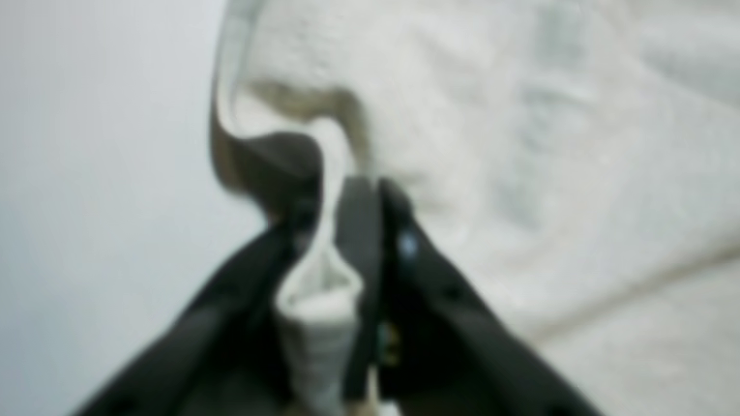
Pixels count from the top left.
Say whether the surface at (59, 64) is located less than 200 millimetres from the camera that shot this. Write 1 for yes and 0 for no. 1
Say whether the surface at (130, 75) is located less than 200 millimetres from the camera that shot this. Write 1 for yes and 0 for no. 1
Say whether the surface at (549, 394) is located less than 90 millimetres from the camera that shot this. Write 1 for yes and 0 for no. 1
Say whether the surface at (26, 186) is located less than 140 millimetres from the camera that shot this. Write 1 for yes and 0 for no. 1
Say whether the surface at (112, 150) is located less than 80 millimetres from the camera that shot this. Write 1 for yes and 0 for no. 0
